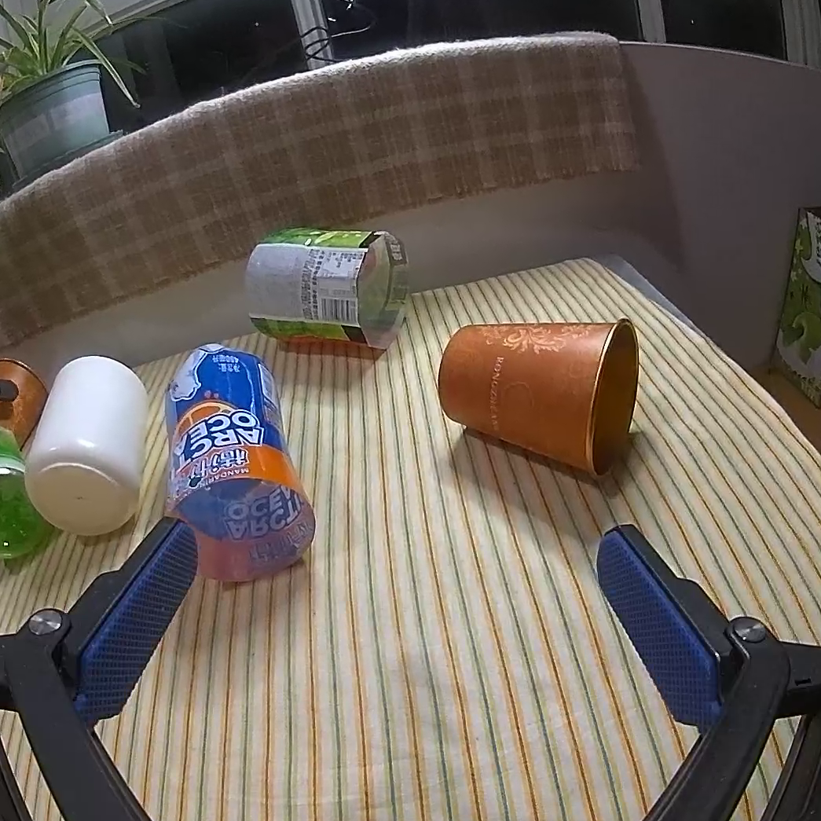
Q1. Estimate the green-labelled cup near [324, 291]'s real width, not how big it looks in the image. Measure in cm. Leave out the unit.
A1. 7.7

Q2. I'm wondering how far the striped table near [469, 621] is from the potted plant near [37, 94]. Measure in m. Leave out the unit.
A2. 0.606

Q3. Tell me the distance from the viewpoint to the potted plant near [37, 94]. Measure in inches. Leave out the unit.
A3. 13.7

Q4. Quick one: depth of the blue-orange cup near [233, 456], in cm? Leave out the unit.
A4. 18.8

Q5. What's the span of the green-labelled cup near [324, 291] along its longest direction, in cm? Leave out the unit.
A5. 12.0

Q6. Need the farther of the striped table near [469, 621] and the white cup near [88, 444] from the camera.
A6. white cup

